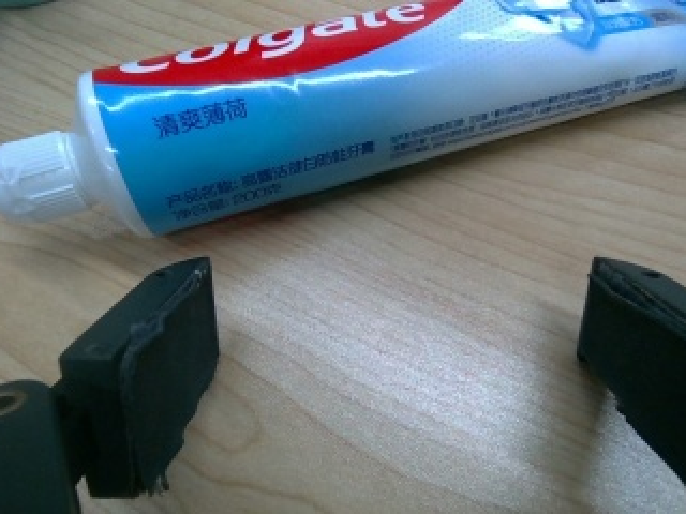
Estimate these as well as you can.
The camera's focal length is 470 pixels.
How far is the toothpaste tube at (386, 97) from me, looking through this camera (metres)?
Relative to the camera, the toothpaste tube at (386, 97) sits at a depth of 0.102 metres.
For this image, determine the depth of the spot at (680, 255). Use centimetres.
From where the picture was taken, the spot at (680, 255) is about 11.2 centimetres away.
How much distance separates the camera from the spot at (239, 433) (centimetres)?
The distance from the camera to the spot at (239, 433) is 9.7 centimetres.
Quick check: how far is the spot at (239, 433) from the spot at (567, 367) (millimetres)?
A straight line from the spot at (239, 433) to the spot at (567, 367) would be 72 millimetres long.
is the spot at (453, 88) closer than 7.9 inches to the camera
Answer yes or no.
yes
